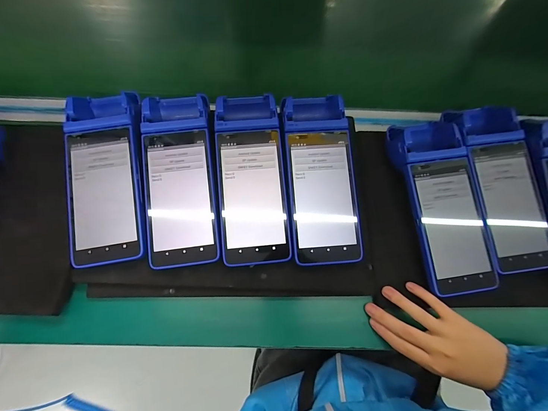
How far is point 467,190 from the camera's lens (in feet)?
1.07

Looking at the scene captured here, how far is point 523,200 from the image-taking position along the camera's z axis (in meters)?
0.34

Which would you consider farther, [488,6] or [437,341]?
[488,6]

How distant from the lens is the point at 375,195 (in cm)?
36.4

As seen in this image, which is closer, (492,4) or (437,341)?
(437,341)

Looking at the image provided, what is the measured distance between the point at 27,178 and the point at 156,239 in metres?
0.20

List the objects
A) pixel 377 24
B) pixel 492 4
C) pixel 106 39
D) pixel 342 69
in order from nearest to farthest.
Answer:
pixel 492 4 → pixel 106 39 → pixel 377 24 → pixel 342 69

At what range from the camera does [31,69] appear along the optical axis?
2.371 ft

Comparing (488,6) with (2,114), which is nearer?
(2,114)

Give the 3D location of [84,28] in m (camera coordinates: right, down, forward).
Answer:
(-0.552, -0.515, 0.760)

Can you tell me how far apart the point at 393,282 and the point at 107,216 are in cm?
35.1

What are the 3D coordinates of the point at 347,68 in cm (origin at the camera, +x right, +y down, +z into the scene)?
(38.7, -72.3, 137.2)

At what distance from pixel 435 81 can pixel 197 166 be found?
1.00 meters

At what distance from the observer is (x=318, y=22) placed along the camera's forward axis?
812mm

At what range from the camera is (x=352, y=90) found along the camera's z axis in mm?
1400

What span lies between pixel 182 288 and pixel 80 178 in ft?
0.58

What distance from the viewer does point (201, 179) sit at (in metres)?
0.31

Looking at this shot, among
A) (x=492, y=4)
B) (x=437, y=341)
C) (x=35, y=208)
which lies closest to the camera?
(x=437, y=341)

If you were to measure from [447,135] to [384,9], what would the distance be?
1074 mm

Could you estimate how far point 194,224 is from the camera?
1.006ft

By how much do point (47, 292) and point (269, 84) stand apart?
0.85 meters

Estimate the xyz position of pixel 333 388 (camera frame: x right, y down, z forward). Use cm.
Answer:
(8.4, 26.0, 37.0)

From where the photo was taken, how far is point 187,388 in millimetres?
722
